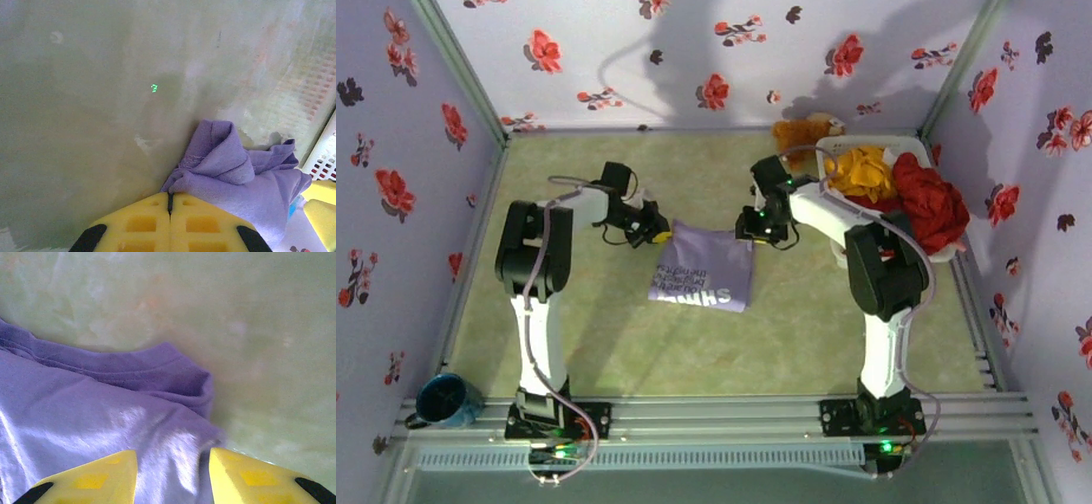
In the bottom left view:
Looking down the gripper's axis, how far ahead of the tips is the lavender t-shirt located at (105, 409)? (in cm) Just the number. -> 2.9
pointing line of jaws within 2.9 centimeters of the lavender t-shirt located at (105, 409) -> nope
